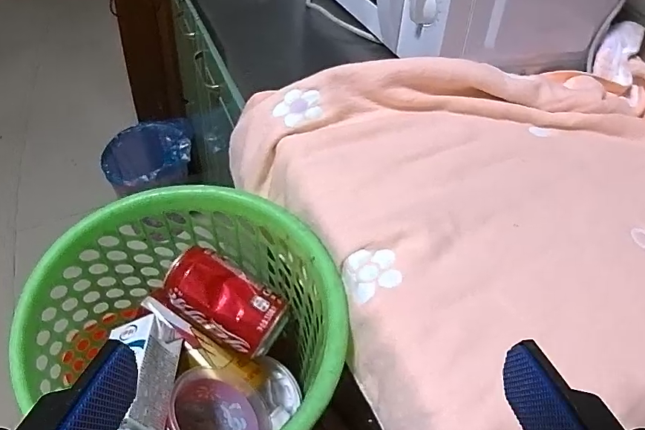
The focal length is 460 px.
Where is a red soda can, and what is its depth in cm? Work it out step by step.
Position in the image: (225, 304)
Opposite edges: (169, 267), (276, 336)
Span in the image = sqrt((276 - 169)**2 + (336 - 267)**2) = 127 px
Physical span ~ 11.4 cm
Depth = focal length * physical span / span in the image = 460 * 11.4 / 127 = 41.3 cm
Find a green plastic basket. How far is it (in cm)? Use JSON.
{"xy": [50, 271], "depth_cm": 34.5}
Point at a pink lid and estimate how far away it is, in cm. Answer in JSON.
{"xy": [214, 416], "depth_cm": 39.2}
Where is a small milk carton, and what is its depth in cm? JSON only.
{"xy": [154, 382], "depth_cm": 33.8}
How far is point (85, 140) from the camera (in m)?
1.545
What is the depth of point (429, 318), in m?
0.294
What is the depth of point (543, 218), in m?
0.361
